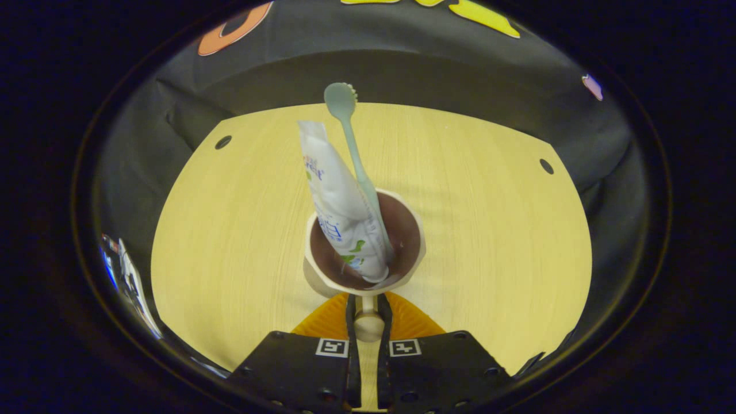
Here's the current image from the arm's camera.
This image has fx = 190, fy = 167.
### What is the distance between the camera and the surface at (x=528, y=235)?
~21.5cm

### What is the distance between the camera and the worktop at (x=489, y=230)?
~22.1cm

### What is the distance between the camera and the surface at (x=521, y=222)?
~22.5cm

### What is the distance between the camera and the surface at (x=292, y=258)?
~20.8cm

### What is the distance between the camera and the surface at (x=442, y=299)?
~18.6cm

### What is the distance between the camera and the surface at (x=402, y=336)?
~7.7cm

